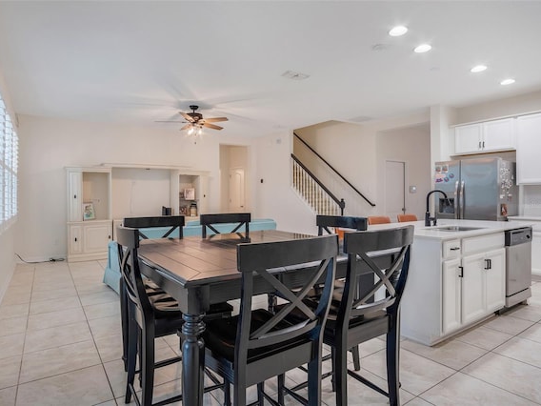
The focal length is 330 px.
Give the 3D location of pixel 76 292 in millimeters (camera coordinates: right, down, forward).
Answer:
(-2508, 1151, 4193)

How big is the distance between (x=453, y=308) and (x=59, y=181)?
698cm

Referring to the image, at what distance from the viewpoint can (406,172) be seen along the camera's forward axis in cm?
796

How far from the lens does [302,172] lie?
322 inches

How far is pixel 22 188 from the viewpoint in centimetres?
617

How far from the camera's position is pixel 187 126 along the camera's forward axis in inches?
221

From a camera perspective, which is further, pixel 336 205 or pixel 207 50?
pixel 336 205

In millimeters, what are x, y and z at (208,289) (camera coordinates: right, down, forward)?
(-267, 367, 1404)

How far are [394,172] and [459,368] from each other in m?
5.83

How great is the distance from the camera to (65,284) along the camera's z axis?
180 inches

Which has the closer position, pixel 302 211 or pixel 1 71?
pixel 1 71

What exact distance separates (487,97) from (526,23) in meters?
2.50

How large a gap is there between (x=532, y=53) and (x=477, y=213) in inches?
88.9

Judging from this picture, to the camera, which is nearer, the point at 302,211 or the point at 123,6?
the point at 123,6

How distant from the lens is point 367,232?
154cm

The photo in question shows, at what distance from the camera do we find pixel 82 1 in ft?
8.62

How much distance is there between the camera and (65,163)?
6.56m

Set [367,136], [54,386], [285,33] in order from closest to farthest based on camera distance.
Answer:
[54,386] < [285,33] < [367,136]

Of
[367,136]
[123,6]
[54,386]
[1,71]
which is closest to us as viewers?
[54,386]

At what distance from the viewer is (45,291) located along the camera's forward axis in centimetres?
423

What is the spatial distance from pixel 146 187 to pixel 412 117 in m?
5.90

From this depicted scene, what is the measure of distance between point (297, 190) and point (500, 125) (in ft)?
13.5

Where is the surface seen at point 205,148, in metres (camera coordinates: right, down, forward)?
(-1.65, -1.38, 8.28)
